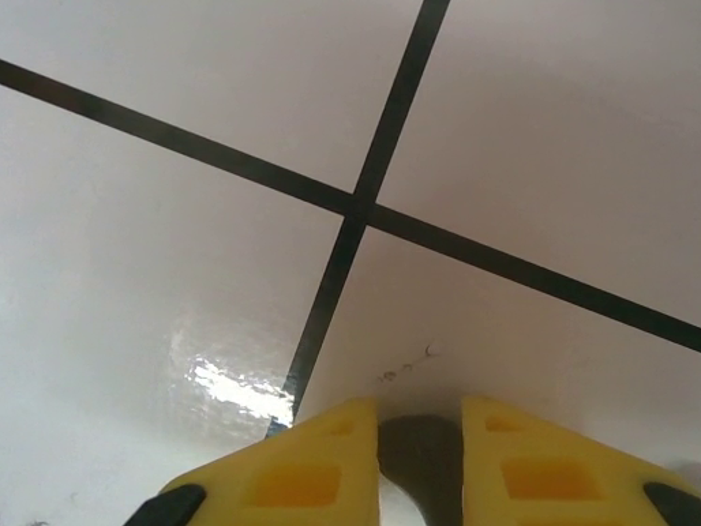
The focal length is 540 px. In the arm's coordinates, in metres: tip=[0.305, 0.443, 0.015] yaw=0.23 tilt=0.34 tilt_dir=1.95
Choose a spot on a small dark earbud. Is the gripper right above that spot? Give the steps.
Small dark earbud: at (427, 454)
Spot straight below the gripper: (420, 425)
Gap right in the picture ≈ 0.001 m
Gap up in the picture ≈ -0.005 m
Picture right, in the arm's axes = (cos(yaw), sin(yaw)) = (cos(0.23), sin(0.23)) = (0.974, 0.228)
Picture up, in the arm's axes = (-sin(yaw), cos(yaw)) = (-0.228, 0.974)
Move = gap right × picture right + gap up × picture up = 0.001 × (0.974, 0.228) + (-0.005) × (-0.228, 0.974) = (0.002, -0.005) m
Target = tip + move = (0.305, 0.443) + (0.002, -0.005) = (0.307, 0.438) m
Length of the move = √(0.002² + (-0.005)²) = 0.005 m
Lined up (within 0.02 m)? 0.005 < 0.02, so yes
